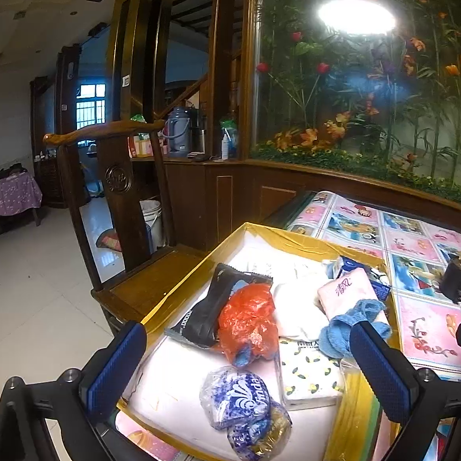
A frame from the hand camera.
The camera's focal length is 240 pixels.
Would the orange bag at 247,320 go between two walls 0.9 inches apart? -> no
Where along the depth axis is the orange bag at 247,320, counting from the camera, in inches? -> 7.0 inches
